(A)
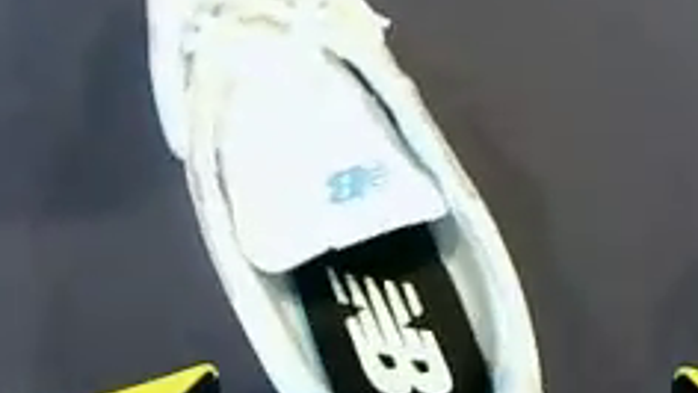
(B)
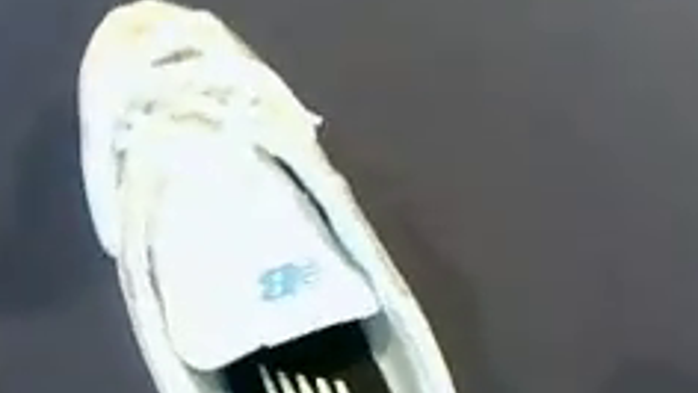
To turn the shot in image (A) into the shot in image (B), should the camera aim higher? yes
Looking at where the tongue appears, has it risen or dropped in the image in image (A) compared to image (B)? risen
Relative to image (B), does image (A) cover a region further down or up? down
